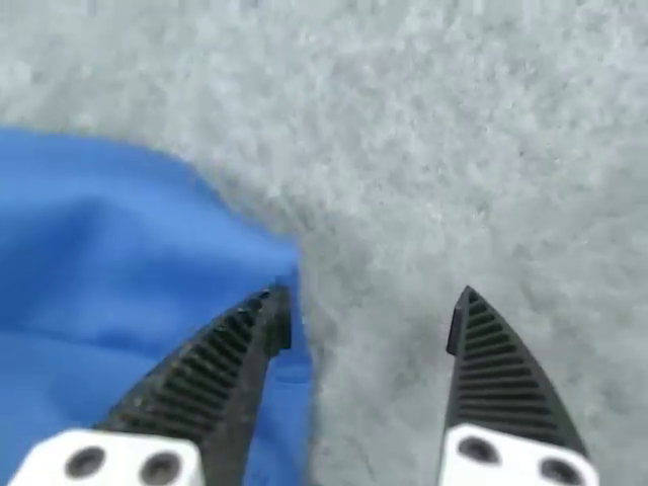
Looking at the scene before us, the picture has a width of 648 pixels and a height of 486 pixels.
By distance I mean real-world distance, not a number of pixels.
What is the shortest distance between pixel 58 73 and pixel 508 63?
0.14m

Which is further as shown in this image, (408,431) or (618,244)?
(408,431)

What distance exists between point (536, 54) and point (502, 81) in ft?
0.04

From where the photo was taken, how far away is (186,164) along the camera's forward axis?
151 mm

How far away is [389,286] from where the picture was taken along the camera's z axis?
0.16m

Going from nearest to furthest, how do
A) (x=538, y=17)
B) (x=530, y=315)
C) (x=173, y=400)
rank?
(x=173, y=400) < (x=538, y=17) < (x=530, y=315)

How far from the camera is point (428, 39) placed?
0.14m

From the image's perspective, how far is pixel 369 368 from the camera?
16.9 centimetres

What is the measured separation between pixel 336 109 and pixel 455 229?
5.6 centimetres

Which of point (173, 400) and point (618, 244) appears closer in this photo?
point (173, 400)

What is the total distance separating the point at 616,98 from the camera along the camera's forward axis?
142mm

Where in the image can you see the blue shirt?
(91, 253)

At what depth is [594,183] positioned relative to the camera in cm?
14.9

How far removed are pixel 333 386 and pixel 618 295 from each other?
104 mm

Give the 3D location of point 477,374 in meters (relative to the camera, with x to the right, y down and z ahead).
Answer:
(0.033, 0.028, 0.095)

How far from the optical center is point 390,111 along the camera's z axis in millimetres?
145

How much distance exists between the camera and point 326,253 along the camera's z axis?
15.8cm

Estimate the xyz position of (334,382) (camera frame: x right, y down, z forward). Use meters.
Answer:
(0.006, 0.054, 0.171)
